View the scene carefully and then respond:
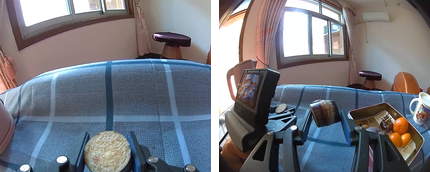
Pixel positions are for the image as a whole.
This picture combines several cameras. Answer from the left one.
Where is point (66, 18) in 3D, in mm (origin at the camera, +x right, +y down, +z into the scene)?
(-375, -663, 1075)

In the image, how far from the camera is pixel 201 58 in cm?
180.4

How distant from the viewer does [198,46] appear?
5.713ft

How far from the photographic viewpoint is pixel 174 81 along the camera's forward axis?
0.635ft

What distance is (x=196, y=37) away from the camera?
1706 millimetres

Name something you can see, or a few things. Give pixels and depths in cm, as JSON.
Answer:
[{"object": "blue plaid tablecloth", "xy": [132, 94], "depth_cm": 20.0}, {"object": "short sugarcane slice", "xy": [107, 154], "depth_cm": 8.0}]

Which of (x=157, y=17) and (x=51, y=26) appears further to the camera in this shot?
(x=157, y=17)

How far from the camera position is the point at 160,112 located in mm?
180

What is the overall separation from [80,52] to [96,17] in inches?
18.36

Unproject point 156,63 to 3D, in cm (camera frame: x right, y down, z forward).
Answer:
(9.1, -4.3, 21.4)

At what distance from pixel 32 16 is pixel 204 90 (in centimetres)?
119.7

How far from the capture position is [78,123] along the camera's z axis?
191mm

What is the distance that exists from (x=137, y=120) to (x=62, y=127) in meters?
0.121

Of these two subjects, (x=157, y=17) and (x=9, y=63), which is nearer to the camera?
(x=9, y=63)

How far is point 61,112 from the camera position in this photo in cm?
20.9

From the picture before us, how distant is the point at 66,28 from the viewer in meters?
1.040

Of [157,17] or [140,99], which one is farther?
[157,17]

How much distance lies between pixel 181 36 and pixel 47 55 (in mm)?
1816
